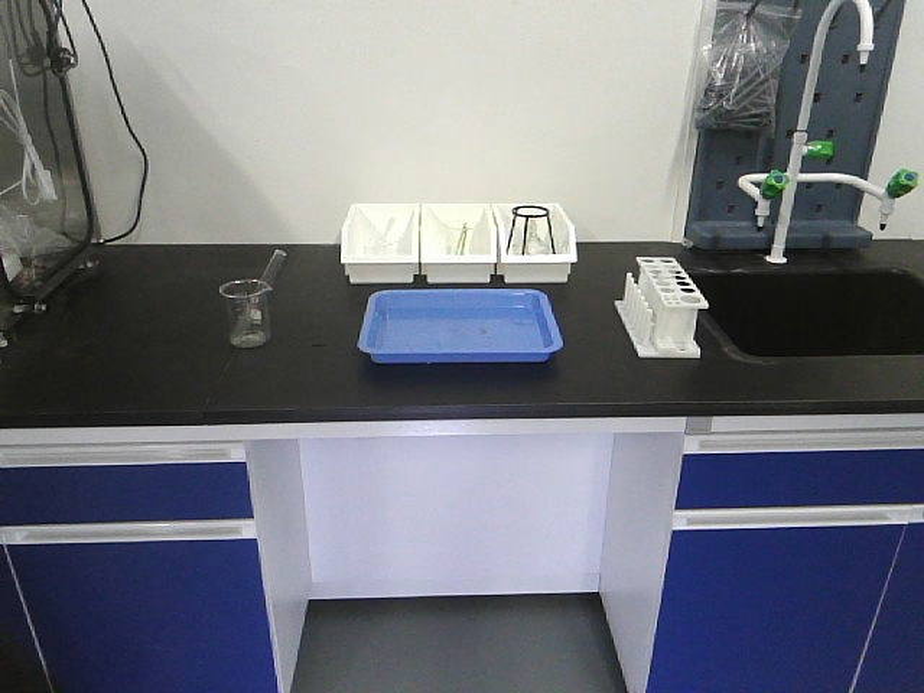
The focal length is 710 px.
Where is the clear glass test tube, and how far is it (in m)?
(257, 314), 1.210 m
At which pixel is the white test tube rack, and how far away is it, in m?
(657, 309), 1.166 m
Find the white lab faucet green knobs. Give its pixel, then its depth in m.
(803, 147), 1.455 m
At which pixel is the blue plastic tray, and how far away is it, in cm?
(397, 325), 128.3 cm
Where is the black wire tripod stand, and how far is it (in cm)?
(526, 212), 158.8 cm
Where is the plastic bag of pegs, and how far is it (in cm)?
(747, 44), 149.7 cm
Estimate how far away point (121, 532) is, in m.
1.139
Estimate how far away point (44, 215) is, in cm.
162.4
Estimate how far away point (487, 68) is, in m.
1.528
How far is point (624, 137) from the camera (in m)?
1.604
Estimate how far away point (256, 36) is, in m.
1.512
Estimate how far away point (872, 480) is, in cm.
112.9
